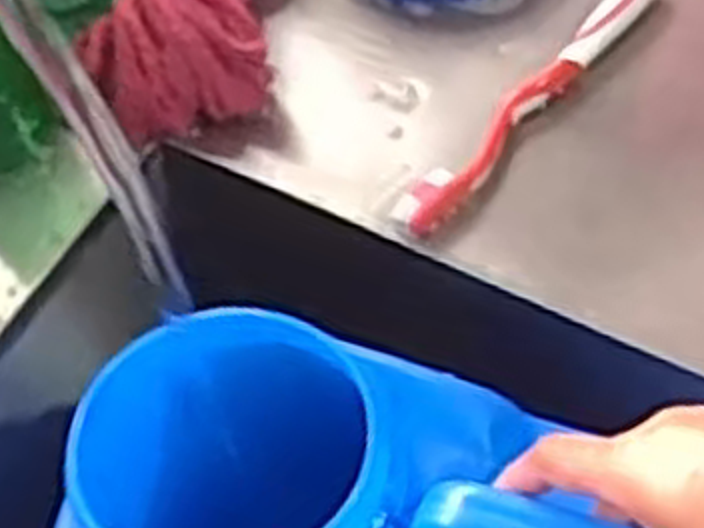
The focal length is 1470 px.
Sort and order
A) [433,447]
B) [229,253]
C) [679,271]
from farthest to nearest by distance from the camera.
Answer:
[229,253], [679,271], [433,447]

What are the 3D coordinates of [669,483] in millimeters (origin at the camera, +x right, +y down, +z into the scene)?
(100, 69, 455)

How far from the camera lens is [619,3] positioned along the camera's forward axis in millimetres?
703

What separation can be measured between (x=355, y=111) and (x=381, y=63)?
2.7 cm

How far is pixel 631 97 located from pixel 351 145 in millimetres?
136

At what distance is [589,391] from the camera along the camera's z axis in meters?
0.630

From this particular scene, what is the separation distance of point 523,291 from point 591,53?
0.431 ft

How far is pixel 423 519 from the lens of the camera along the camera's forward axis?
52.4cm

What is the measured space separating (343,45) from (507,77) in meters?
0.085

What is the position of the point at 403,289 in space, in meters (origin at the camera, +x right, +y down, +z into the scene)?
(0.023, 0.011, 0.656)

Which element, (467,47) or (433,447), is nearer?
(433,447)

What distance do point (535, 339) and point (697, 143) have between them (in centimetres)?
12.1

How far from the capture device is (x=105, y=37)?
0.699 metres

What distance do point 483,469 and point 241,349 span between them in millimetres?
104

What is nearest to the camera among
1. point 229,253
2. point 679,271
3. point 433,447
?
point 433,447

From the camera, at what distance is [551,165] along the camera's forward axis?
65.9cm

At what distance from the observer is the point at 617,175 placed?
65.3 centimetres

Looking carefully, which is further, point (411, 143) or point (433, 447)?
point (411, 143)

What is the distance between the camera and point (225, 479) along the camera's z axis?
1.856ft

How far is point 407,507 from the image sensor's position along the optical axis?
552 millimetres

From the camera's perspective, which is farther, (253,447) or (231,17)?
(231,17)

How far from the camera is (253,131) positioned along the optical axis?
718 millimetres

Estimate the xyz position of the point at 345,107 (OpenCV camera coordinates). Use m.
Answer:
(-0.003, -0.075, 0.720)
